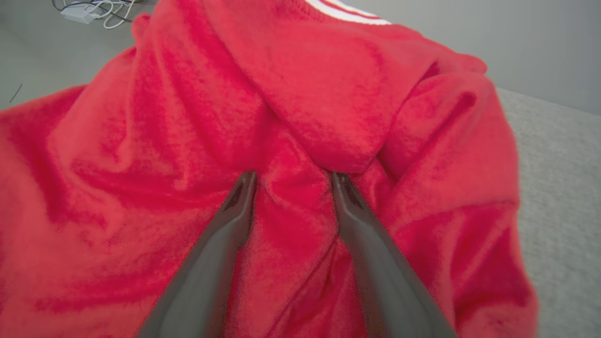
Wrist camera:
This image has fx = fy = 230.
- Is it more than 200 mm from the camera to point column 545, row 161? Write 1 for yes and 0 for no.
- 0
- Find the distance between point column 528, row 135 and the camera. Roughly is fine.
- 113 mm
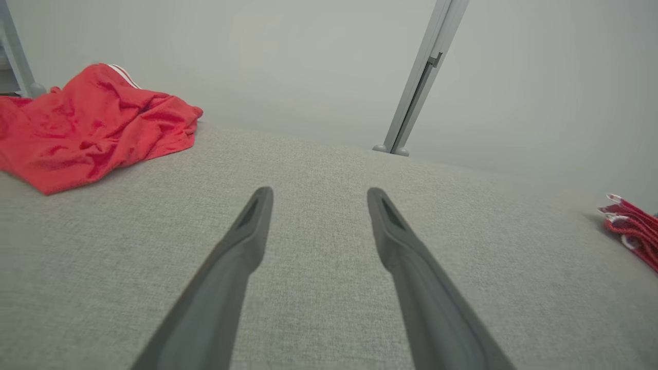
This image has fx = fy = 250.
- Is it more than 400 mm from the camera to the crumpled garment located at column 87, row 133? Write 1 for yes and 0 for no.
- 0
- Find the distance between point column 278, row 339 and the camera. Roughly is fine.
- 159 mm
